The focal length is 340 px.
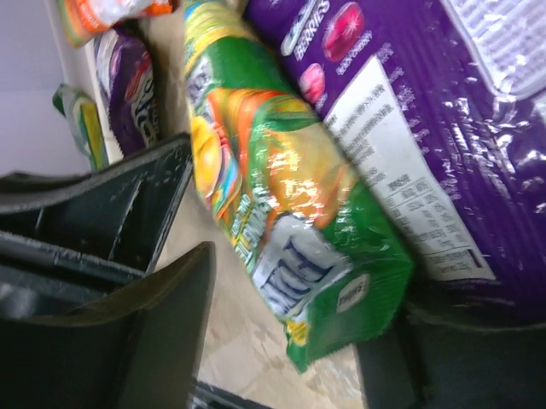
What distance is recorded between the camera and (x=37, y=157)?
722 mm

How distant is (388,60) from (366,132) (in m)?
0.020

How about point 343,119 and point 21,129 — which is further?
point 21,129

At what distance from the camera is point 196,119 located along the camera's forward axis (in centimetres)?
14.7

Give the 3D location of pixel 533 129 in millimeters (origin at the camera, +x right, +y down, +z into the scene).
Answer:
(42, -13, 55)

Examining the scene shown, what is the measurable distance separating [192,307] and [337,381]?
11.8cm

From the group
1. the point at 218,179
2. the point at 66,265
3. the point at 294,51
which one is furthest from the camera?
the point at 66,265

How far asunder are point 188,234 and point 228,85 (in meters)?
0.239

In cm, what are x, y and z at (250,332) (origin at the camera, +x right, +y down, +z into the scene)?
(-2.5, 10.3, 28.1)

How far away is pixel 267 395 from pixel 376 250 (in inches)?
9.95

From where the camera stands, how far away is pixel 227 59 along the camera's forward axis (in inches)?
4.82

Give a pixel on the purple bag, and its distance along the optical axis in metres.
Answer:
(409,128), 0.078 metres

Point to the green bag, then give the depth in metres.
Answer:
(281, 195), 0.107 metres

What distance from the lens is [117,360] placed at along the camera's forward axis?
0.065 m

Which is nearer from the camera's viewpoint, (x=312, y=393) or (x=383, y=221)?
(x=383, y=221)

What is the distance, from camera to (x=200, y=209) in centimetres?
28.8

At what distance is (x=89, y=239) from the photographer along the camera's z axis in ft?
0.577

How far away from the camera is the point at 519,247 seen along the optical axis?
64 mm

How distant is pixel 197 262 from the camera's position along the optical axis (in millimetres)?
124
